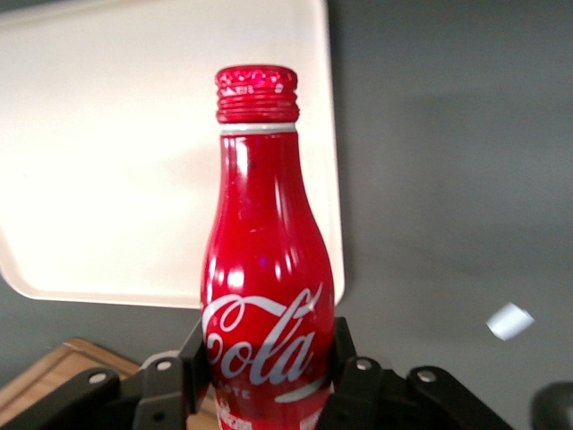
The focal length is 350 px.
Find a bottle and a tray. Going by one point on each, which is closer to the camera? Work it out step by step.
Bottle: at (267, 284), depth ≈ 10.9 cm
Tray: at (110, 130), depth ≈ 30.2 cm
Depths: 10.9 < 30.2
Closer: bottle
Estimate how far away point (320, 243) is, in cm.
12.2
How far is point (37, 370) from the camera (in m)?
0.363
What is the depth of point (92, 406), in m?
0.094
